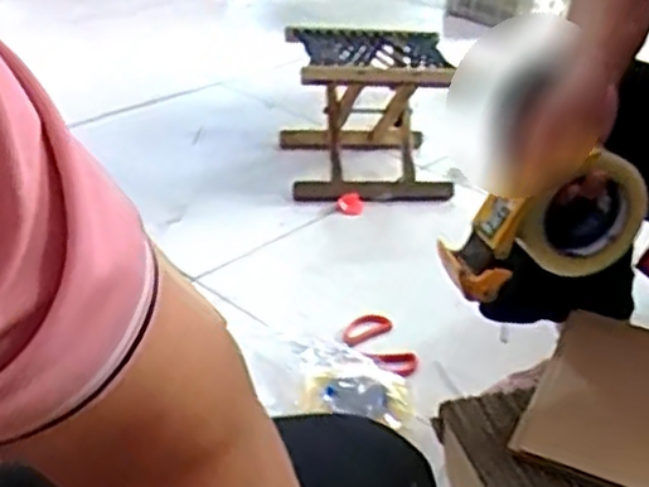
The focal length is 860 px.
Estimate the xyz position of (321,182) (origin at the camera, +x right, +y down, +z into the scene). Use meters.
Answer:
(-0.005, -0.113, 1.590)

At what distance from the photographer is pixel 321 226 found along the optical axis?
5.226ft

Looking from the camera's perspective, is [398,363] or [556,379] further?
[398,363]

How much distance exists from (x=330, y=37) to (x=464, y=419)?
1114 millimetres

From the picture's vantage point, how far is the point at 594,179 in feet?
2.40

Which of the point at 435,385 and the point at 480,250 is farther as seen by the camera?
the point at 435,385

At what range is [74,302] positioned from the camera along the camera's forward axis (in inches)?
9.72

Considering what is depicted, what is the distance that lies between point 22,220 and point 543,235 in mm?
617

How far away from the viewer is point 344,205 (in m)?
1.59

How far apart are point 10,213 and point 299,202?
55.21 inches

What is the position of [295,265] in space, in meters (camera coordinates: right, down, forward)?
(-0.054, 0.041, 1.593)

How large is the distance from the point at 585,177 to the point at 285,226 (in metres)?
0.96

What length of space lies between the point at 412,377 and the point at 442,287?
21.1 cm

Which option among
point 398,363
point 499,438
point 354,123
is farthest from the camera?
point 354,123

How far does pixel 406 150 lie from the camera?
177.1 cm

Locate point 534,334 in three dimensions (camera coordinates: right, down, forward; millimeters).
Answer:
(283, 123, 1152)

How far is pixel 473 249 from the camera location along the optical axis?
0.82 metres

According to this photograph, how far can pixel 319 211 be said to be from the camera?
161.2 centimetres

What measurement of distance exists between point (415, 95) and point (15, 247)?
4.782ft

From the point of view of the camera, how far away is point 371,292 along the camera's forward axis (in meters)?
1.44

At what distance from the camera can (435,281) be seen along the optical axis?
1.39 meters

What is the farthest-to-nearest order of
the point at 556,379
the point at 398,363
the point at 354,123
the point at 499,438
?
the point at 354,123 → the point at 398,363 → the point at 556,379 → the point at 499,438

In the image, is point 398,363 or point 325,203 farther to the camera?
point 325,203
